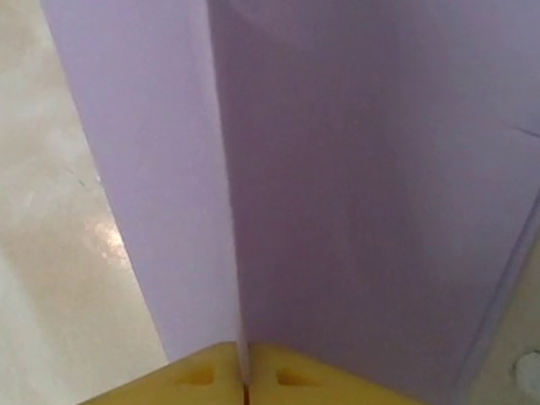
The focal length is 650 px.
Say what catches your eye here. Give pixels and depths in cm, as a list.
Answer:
- lilac paper (403, 31): 8.7 cm

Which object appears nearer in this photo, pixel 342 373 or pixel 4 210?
pixel 342 373

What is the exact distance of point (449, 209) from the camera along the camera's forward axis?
88mm

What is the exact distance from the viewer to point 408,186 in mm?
90

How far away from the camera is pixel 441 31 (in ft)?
0.280

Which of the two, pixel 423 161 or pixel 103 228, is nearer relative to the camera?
pixel 423 161

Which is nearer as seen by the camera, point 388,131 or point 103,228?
point 388,131

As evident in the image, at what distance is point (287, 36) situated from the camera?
0.094 meters

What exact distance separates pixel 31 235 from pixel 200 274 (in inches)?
1.39

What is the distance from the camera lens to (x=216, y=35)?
9.9 centimetres

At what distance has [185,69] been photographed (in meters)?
0.102

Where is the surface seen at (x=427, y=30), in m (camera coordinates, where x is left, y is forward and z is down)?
(-0.021, 0.086, -0.023)

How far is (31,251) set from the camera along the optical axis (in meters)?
0.118

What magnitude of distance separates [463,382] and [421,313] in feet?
0.036

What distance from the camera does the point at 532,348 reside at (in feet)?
0.293

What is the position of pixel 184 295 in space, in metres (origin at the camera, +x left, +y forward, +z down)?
(0.014, 0.107, 0.015)

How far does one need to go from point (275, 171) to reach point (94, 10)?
43 mm
